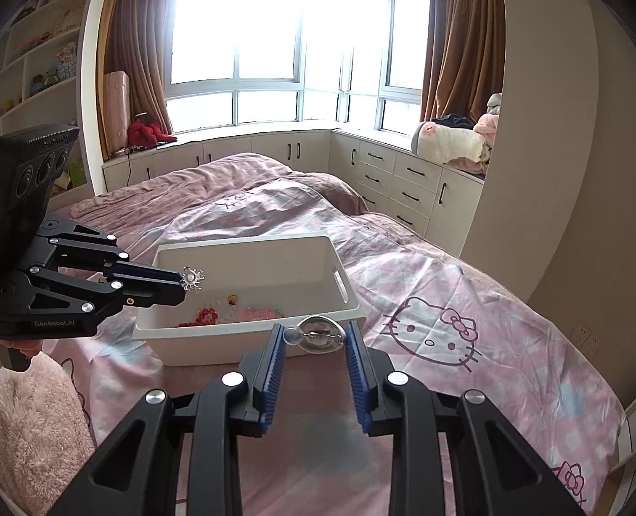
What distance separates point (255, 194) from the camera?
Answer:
685 millimetres
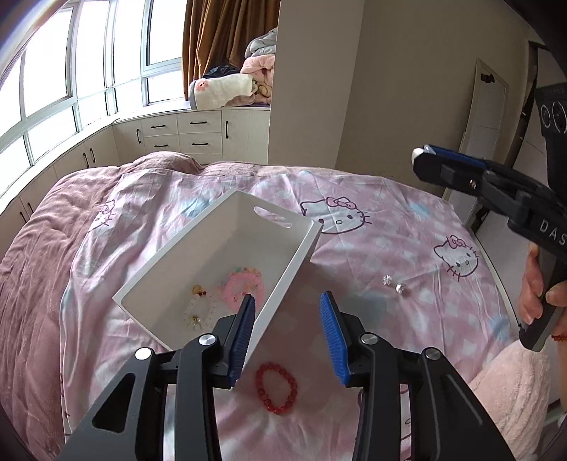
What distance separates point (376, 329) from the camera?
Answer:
328 millimetres
